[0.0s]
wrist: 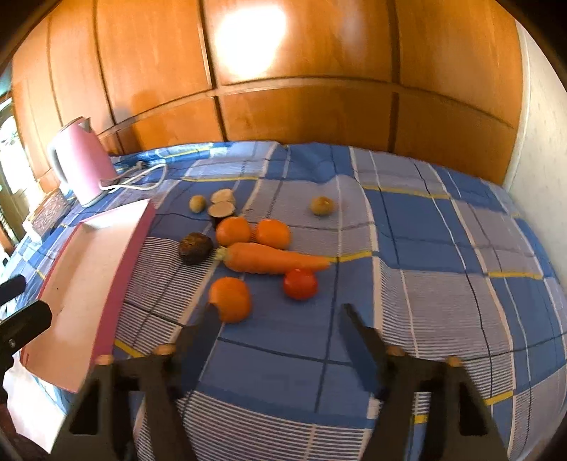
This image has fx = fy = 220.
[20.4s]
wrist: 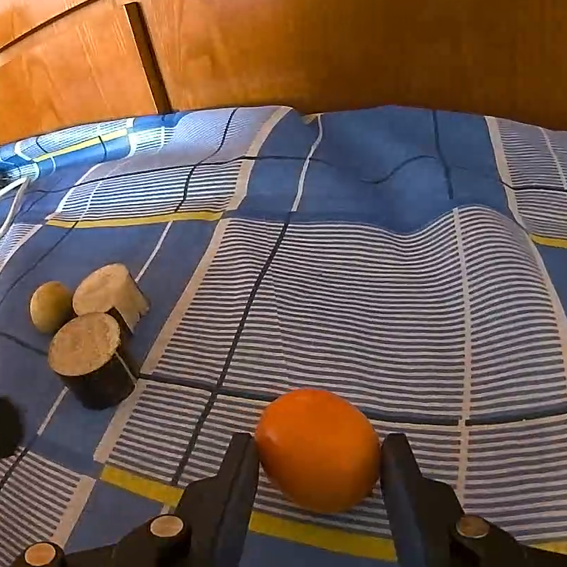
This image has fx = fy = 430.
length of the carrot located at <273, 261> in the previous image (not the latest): 4 inches
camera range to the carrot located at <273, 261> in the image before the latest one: 8 inches
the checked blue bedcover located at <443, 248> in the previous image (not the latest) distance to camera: 9 inches
